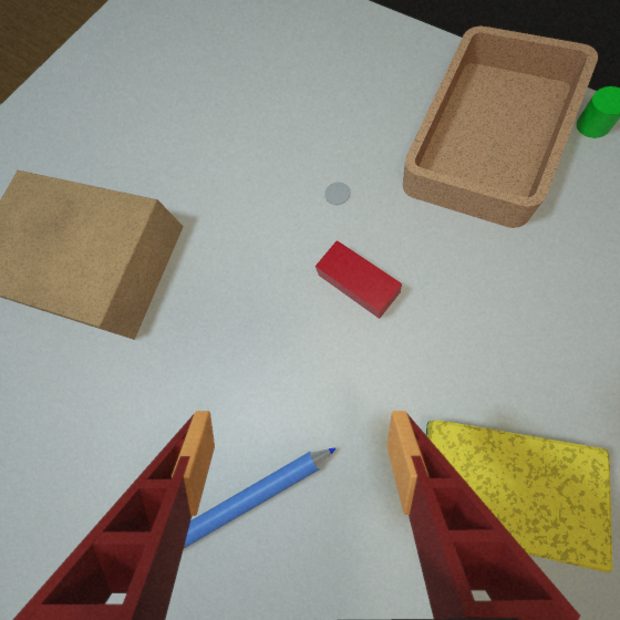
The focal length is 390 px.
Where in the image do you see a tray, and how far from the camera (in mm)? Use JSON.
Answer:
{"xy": [498, 124], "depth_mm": 360}

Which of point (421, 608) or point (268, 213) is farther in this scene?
point (268, 213)

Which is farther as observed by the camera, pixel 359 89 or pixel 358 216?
pixel 359 89

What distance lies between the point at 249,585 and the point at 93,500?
0.15 m

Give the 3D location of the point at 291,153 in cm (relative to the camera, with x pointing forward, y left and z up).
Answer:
(39.2, 1.9, 15.9)

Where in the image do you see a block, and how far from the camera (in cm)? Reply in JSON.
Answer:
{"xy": [359, 279], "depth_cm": 31.8}

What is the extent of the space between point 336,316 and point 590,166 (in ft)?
0.84

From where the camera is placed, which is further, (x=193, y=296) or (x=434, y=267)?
(x=193, y=296)

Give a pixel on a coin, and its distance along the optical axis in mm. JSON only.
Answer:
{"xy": [337, 193], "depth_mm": 367}

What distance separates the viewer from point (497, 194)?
0.31m

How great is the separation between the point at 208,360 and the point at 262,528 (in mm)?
142

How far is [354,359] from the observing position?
1.054 feet

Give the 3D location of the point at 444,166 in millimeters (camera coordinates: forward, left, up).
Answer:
(356, -124, 132)

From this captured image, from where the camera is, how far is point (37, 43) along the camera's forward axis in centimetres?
199.5

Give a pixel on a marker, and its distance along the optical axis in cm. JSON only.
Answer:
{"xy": [256, 494], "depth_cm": 28.9}

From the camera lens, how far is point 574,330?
0.985 feet

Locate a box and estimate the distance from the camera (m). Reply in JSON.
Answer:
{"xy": [83, 250], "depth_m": 0.337}

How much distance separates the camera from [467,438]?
25.8 centimetres

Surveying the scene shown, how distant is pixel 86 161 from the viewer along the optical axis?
434mm

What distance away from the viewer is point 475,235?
33.5 centimetres

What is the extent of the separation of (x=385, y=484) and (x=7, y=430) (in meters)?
0.34

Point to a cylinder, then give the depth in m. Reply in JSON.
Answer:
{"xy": [600, 113], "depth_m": 0.321}

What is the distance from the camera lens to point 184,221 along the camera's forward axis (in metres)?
0.39
